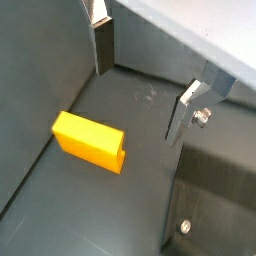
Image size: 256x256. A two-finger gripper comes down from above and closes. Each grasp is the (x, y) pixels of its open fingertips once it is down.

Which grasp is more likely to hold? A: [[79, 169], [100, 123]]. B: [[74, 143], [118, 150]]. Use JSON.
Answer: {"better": "A", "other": "too_narrow"}

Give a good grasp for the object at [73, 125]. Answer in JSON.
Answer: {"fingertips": [[89, 175], [101, 123]]}

